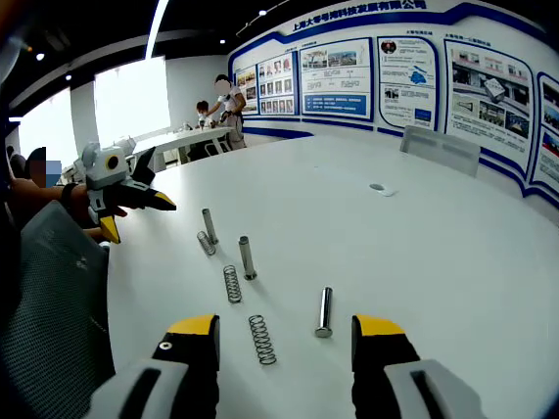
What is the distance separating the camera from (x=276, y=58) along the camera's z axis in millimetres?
2705

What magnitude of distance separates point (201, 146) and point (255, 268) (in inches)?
96.22

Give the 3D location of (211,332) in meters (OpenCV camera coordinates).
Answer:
(-0.033, 0.059, 0.084)

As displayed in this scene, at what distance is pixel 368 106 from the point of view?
6.371 ft

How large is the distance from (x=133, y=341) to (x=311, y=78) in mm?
3009

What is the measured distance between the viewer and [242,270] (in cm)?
25.8

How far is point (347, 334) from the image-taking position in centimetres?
16.8

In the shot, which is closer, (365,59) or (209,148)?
(365,59)

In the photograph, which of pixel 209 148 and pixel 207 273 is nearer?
pixel 207 273

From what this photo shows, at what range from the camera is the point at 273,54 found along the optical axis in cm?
272.3

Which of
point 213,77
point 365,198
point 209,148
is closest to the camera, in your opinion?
point 365,198

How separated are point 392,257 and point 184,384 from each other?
28.7 centimetres

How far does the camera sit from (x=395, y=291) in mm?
206

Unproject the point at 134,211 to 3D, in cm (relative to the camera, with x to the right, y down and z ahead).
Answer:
(-37.3, 0.1, 43.9)

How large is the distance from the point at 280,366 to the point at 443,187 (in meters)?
0.643

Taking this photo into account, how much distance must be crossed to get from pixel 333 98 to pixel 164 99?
10.934 ft

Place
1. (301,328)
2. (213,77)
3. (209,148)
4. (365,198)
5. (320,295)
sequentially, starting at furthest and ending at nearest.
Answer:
(213,77) → (209,148) → (365,198) → (320,295) → (301,328)

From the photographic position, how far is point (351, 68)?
6.128 feet

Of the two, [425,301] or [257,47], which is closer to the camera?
[425,301]

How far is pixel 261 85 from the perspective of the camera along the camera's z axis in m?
3.253

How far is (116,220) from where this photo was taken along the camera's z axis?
1.335 feet

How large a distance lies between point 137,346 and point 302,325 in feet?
0.609

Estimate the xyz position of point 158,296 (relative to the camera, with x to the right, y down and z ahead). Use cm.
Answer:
(-15.8, 10.8, 21.6)
